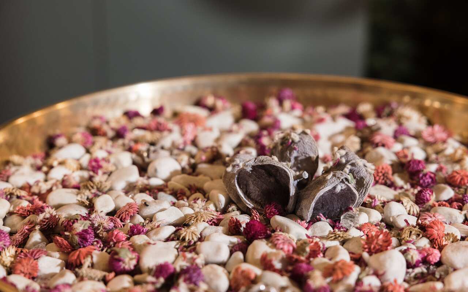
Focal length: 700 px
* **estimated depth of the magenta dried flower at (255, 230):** 0.437 m
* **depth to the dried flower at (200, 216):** 0.458 m
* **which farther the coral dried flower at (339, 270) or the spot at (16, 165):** the spot at (16, 165)
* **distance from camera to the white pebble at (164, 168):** 0.537 m
